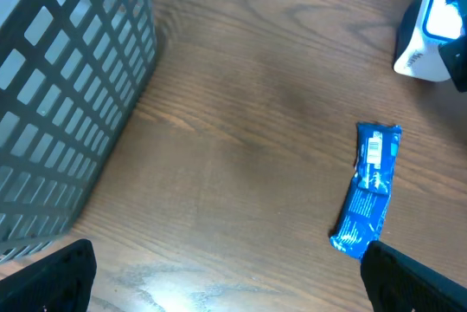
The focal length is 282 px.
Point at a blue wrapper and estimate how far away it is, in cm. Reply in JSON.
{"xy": [368, 190], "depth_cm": 37.6}
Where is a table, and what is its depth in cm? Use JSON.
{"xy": [234, 130], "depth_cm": 42.2}
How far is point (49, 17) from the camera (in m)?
0.193
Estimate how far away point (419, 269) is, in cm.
7.2
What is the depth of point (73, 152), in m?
0.291
